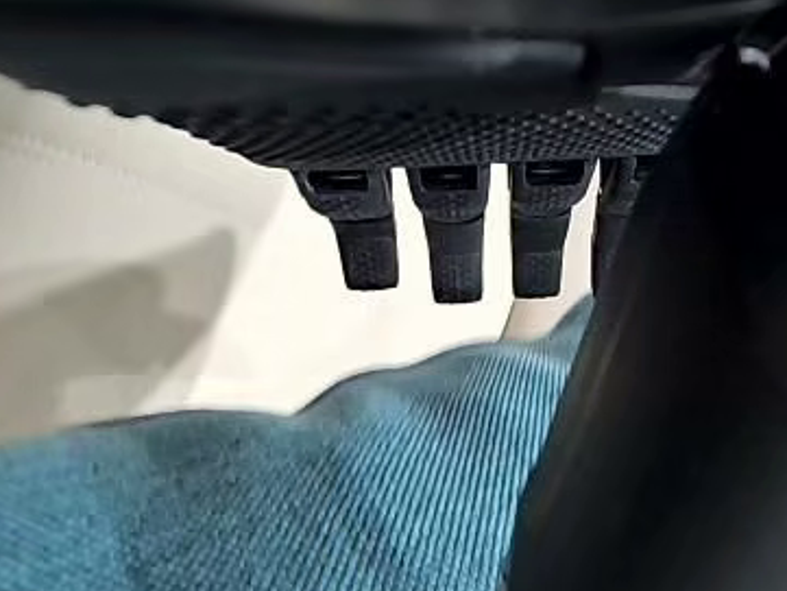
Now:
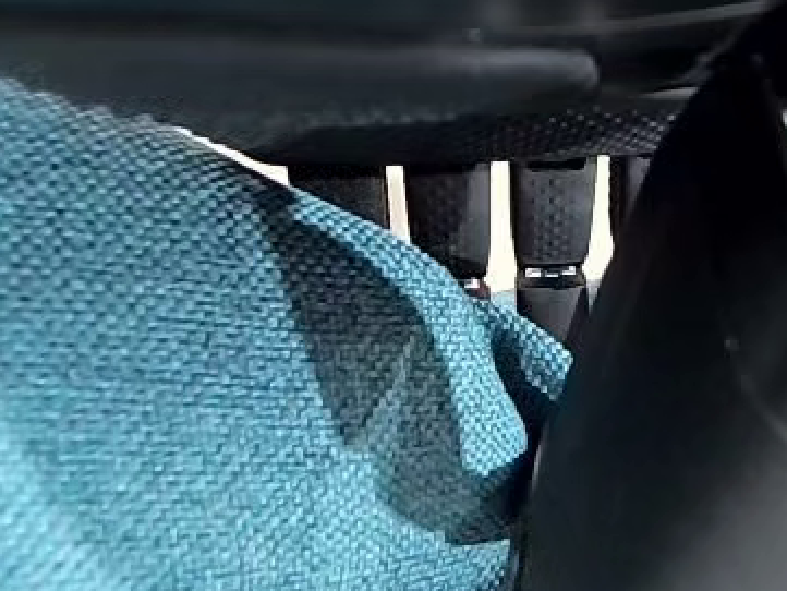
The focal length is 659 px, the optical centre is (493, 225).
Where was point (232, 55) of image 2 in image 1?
on the gripper
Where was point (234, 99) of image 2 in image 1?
on the gripper
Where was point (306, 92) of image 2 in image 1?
on the gripper
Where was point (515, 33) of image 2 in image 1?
on the gripper
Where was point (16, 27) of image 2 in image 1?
on the gripper
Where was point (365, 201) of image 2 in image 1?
on the gripper
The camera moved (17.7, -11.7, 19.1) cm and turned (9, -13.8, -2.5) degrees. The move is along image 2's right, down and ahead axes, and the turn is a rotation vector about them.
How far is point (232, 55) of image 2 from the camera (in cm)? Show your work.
In image 1: it moves with the camera, so can't triangulate
Depth: about 6.4 cm
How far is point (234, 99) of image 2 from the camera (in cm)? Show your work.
In image 1: it moves with the camera, so can't triangulate
Depth: about 7.1 cm
